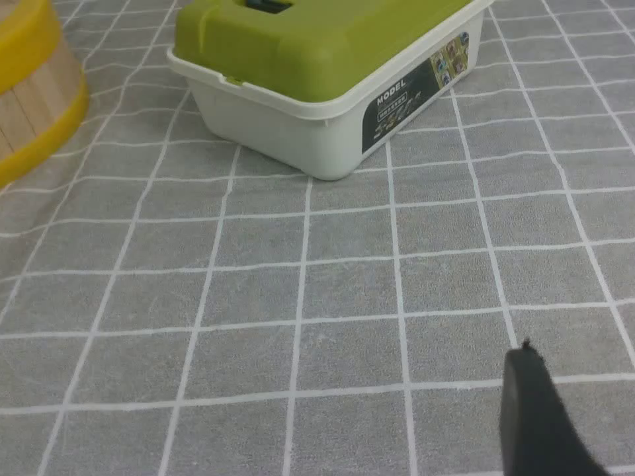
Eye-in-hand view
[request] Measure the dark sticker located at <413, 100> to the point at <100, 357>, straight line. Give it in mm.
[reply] 240mm
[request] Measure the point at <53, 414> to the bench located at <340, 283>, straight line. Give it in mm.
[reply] 141mm
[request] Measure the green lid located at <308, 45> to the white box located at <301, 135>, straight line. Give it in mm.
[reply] 55mm
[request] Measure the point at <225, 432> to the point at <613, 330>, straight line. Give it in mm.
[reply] 172mm
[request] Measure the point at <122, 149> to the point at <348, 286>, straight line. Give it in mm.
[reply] 222mm
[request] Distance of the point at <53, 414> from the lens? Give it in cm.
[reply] 27.5cm
